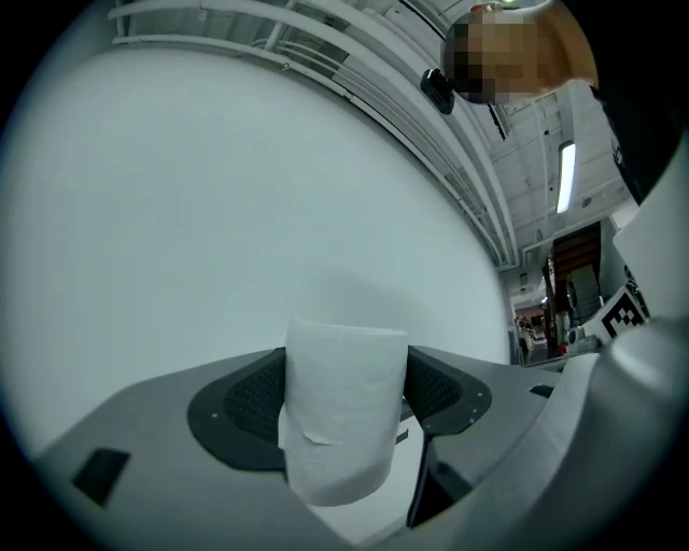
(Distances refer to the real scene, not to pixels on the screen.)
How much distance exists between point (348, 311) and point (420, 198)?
90.2cm

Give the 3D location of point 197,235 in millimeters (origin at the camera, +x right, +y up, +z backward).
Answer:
(-272, 72, -233)

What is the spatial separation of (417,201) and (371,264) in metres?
0.643

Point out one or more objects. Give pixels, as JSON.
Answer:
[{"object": "roll", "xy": [345, 414]}]

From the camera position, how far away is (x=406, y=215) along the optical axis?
2.345 ft

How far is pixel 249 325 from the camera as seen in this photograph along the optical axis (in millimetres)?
254

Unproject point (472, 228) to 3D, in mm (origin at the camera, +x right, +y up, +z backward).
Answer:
(1655, 600, -1779)

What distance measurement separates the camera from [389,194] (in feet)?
2.239

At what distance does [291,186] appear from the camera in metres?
0.385

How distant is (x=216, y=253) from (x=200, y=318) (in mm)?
117

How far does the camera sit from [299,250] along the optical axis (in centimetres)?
35.4

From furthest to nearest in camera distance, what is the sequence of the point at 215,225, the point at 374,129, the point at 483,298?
the point at 483,298 > the point at 374,129 > the point at 215,225

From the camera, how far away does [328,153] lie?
20.63 inches

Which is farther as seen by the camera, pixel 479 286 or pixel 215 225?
pixel 479 286

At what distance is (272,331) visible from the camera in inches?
10.83

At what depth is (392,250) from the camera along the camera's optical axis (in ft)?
1.853

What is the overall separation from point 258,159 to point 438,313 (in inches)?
33.56

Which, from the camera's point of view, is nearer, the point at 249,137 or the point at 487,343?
the point at 249,137
